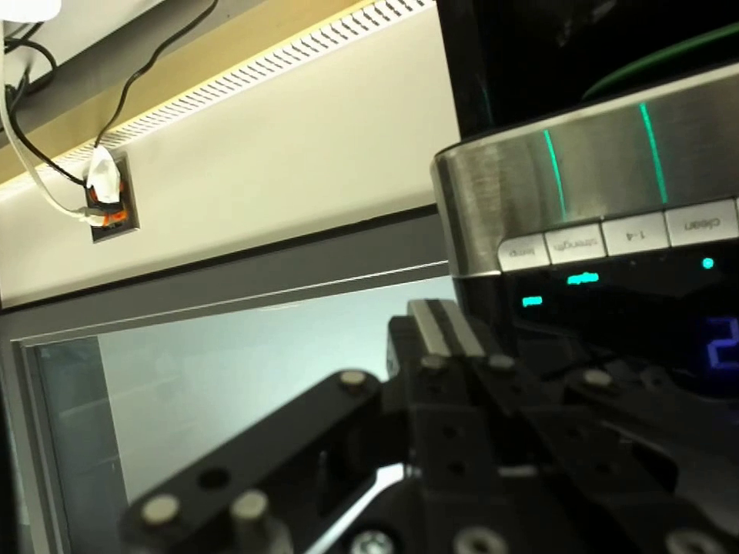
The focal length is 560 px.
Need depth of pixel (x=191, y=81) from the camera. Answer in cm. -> 71.2 cm
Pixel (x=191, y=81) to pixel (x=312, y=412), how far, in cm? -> 69.8 cm
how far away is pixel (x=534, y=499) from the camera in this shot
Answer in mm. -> 93 mm
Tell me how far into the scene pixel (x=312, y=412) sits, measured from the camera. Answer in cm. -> 11.0 cm
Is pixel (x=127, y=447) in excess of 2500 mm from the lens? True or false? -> false
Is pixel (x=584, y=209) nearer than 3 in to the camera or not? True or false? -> false
